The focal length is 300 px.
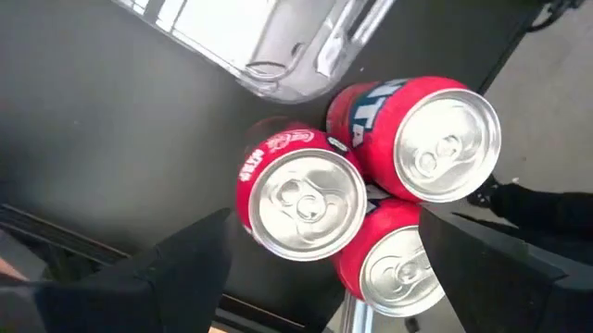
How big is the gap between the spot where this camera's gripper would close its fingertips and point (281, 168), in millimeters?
38

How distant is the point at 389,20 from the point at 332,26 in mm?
48

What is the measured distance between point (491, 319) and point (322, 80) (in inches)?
8.21

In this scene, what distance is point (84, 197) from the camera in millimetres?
242

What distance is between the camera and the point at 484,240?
0.075 metres

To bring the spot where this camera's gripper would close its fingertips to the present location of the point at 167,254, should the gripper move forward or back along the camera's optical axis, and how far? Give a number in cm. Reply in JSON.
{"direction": "back", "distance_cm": 3.8}

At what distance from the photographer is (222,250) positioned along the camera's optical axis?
102 millimetres

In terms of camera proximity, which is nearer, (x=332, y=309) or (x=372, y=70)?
(x=372, y=70)

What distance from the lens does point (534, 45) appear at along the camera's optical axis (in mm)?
1107

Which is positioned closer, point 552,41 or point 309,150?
point 309,150

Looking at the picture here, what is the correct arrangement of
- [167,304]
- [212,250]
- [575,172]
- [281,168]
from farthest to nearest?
[575,172] > [281,168] > [212,250] > [167,304]

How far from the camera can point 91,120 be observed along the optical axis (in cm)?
22.8

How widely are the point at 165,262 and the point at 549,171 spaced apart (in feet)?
5.327

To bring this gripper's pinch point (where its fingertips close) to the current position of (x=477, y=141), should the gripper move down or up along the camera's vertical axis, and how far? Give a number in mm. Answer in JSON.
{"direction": "up", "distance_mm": 33}

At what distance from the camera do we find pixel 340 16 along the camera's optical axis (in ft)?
0.772

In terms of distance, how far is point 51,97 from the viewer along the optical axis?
219mm

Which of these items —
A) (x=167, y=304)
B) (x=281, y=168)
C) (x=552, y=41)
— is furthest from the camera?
(x=552, y=41)

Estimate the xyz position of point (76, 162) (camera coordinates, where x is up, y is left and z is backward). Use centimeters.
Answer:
(0.5, 17.5, -23.4)

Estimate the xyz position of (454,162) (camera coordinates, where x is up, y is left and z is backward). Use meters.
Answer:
(0.003, -0.077, -0.147)

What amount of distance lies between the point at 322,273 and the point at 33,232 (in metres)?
0.246

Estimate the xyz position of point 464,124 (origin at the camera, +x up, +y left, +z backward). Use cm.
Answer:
(2.2, -8.0, -14.4)

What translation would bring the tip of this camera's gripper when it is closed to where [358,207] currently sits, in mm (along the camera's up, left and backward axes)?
(1, -18, -35)

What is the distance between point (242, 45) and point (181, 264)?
0.196 metres

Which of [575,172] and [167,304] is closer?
[167,304]

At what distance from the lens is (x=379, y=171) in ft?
0.503

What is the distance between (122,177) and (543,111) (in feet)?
4.860

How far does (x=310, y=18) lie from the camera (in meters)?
0.232
